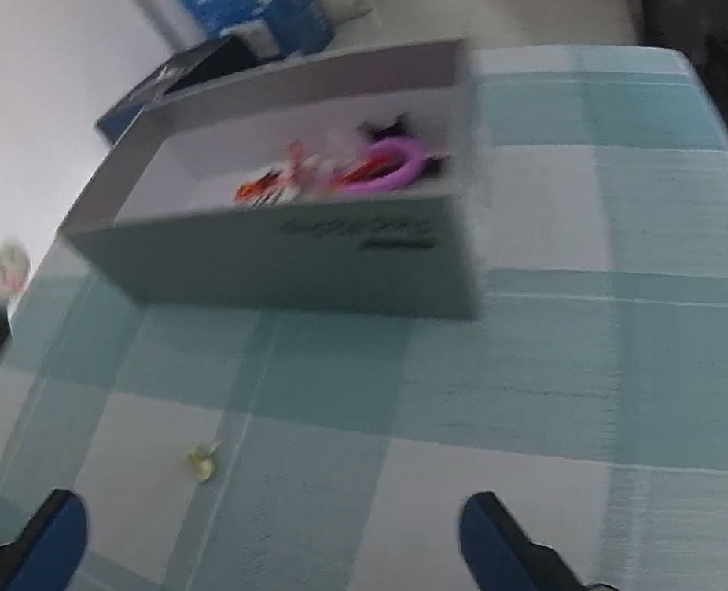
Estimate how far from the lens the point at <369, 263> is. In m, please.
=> It's 0.161 meters away.
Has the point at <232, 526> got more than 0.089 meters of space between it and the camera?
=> Yes.
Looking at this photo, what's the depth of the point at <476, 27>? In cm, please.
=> 119.7 centimeters or so.
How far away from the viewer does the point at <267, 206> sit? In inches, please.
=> Close to 5.8 inches.
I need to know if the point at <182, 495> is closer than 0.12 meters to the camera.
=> No.
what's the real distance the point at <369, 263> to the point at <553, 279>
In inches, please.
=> It comes to 2.8 inches.
